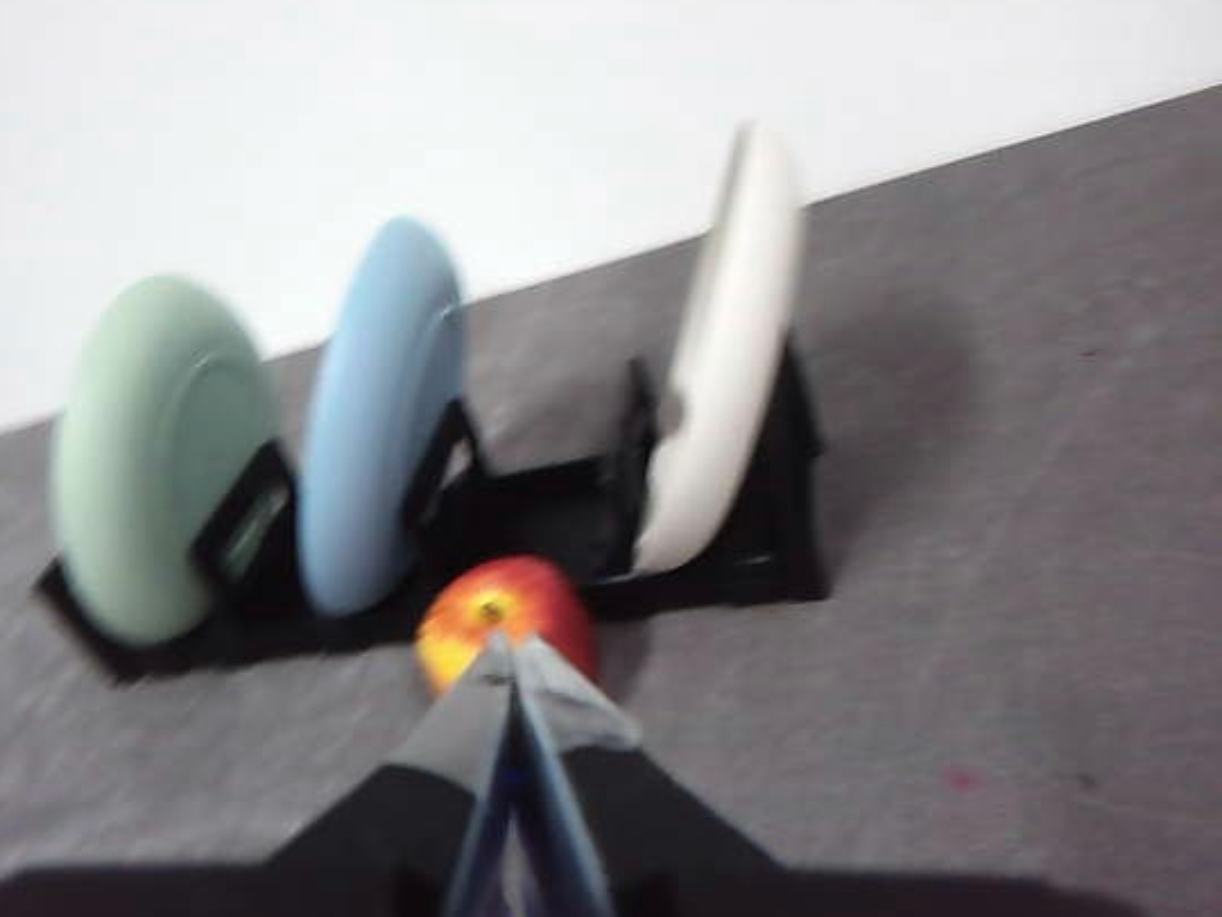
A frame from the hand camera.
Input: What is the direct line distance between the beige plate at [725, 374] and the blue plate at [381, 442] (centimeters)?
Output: 14.6 centimeters
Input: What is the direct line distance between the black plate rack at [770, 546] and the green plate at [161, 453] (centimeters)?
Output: 28.0 centimeters
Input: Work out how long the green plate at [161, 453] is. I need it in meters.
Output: 0.174 meters
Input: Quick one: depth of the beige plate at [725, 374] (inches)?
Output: 13.7 inches
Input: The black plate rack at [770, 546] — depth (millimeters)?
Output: 435 millimeters
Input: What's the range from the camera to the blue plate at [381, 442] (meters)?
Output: 0.418 meters
